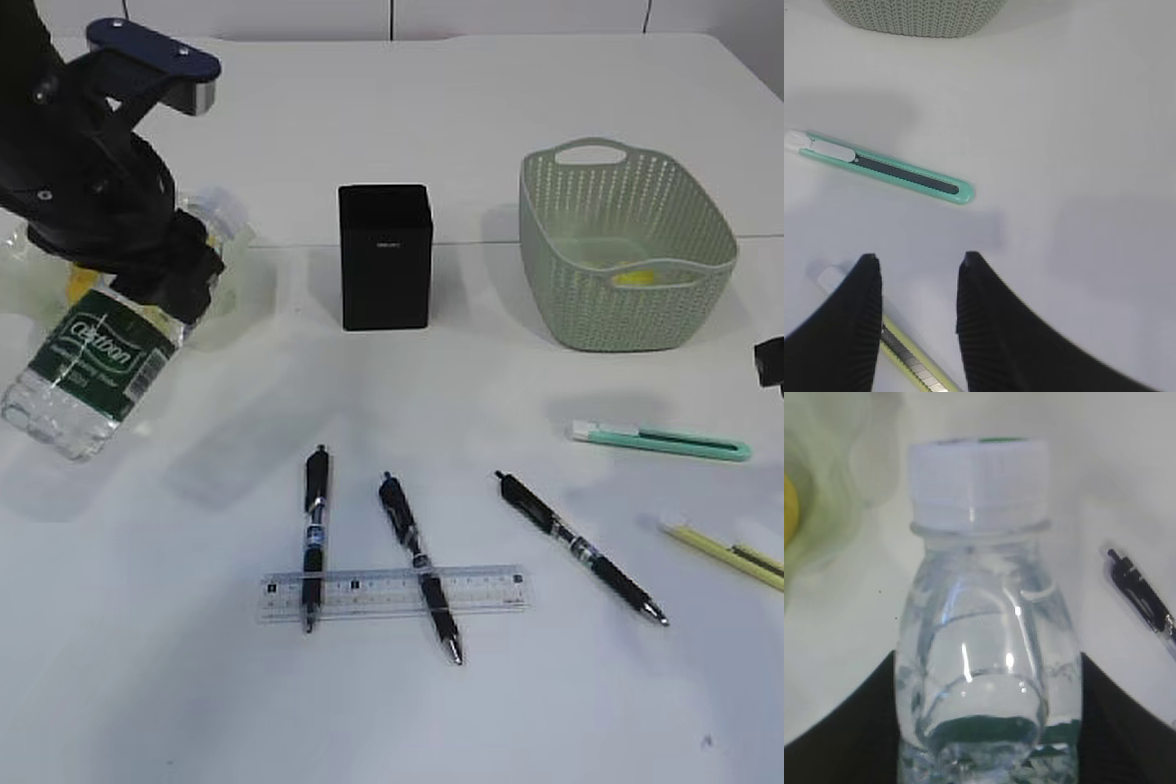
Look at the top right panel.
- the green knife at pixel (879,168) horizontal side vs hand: left
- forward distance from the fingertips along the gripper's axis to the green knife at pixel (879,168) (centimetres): 14
